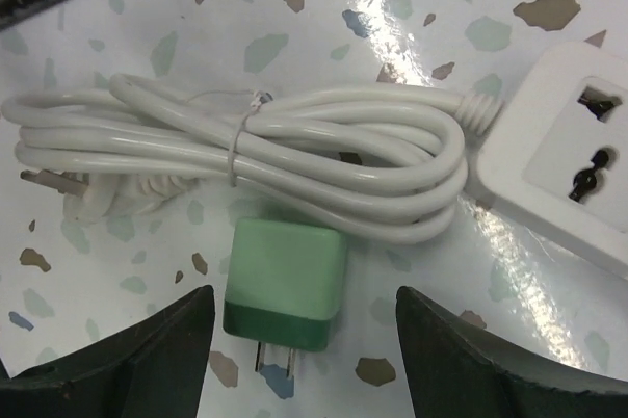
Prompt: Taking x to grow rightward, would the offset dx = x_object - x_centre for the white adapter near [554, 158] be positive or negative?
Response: Positive

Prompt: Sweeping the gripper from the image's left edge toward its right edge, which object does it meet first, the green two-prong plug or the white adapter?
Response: The green two-prong plug

